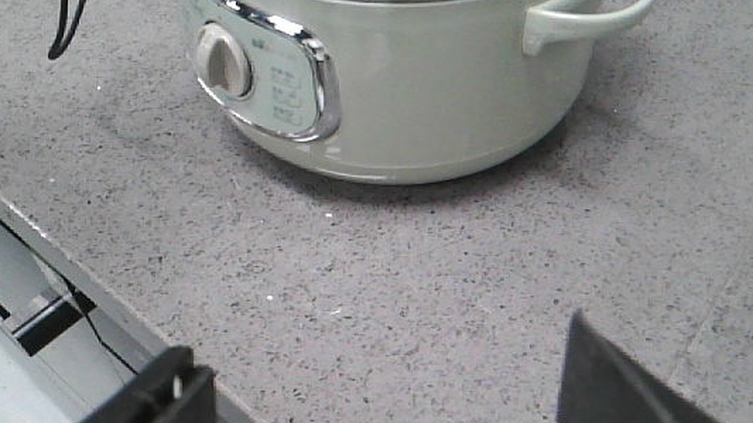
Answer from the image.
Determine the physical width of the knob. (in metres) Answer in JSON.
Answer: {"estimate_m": 0.037}
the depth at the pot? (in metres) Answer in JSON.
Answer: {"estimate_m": 0.325}
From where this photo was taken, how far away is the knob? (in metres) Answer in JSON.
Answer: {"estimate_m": 0.354}
